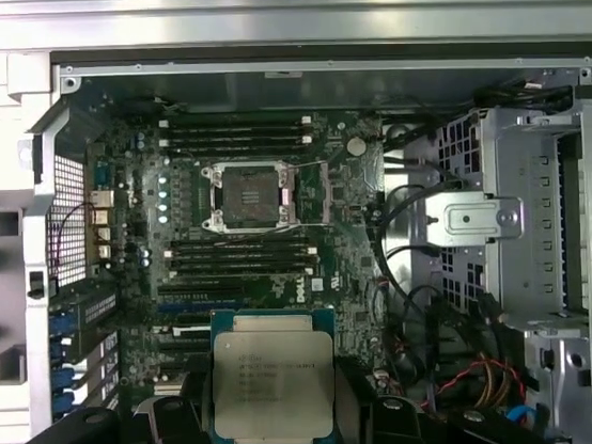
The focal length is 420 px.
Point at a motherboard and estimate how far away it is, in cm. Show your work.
Pixel: (234, 211)
Edges: (90, 257), (370, 251)
Size in pixels = sqrt((370 - 90)**2 + (257 - 251)**2) = 280 px
True size ~ 29.2 cm
Distance from the camera = focal length * true size / size in pixels = 420 * 29.2 / 280 = 43.8 cm
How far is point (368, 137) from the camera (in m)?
0.454
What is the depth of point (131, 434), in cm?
10.2
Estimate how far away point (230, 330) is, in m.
0.148
